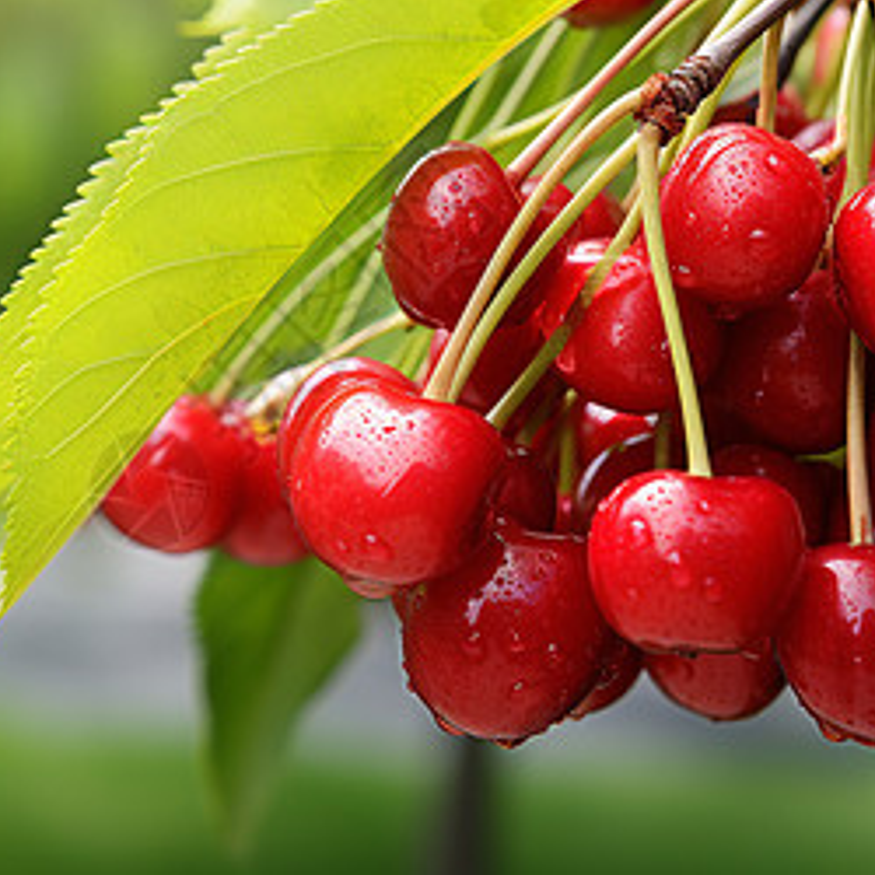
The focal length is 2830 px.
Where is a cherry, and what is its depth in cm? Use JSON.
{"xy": [505, 638], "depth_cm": 28.2}
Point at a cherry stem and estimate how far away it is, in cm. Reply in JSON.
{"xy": [670, 302], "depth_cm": 27.1}
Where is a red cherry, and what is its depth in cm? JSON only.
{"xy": [393, 484], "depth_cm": 27.2}
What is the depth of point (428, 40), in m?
0.282
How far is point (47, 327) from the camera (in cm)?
27.0
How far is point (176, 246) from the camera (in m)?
0.277
